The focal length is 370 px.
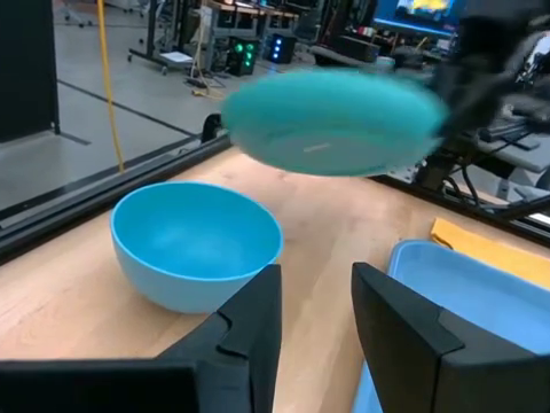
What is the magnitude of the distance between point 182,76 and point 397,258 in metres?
4.393

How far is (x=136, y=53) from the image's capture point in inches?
180.42

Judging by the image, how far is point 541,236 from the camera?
65.7cm

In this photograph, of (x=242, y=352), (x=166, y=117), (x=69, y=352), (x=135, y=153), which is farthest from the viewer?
(x=166, y=117)

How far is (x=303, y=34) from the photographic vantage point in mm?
5660

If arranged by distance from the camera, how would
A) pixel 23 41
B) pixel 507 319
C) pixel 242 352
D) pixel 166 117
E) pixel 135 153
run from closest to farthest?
1. pixel 242 352
2. pixel 507 319
3. pixel 23 41
4. pixel 135 153
5. pixel 166 117

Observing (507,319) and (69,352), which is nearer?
(69,352)

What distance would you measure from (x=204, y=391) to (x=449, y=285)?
0.505 m

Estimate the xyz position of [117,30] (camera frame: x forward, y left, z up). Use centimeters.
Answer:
(519.1, 220.1, 245.7)

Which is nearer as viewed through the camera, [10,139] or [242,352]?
[242,352]

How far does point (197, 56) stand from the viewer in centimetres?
439.1

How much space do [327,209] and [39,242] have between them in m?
0.383

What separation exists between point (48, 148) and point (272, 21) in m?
4.185

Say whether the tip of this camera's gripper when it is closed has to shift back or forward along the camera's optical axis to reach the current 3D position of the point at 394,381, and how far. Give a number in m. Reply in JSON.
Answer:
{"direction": "back", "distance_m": 0.033}

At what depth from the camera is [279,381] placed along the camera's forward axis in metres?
0.301

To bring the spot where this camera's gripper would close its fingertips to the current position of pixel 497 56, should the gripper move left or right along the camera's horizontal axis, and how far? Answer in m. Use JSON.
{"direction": "right", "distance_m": 0.213}

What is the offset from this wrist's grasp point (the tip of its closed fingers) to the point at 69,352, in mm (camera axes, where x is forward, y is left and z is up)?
(169, 167, -90)

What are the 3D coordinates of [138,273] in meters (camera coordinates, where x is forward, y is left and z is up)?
(0.282, 0.104, -0.051)

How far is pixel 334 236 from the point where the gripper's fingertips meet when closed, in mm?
414

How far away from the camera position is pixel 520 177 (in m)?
0.939

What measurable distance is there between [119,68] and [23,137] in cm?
211.3

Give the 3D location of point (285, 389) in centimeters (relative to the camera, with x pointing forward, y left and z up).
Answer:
(29.7, -0.9, -14.8)

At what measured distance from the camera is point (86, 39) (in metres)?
4.836

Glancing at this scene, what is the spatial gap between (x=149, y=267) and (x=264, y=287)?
20.1cm

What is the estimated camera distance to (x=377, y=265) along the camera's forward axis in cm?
48.0

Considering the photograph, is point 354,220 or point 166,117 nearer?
point 354,220

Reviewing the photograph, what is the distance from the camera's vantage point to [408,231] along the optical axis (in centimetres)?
58.3
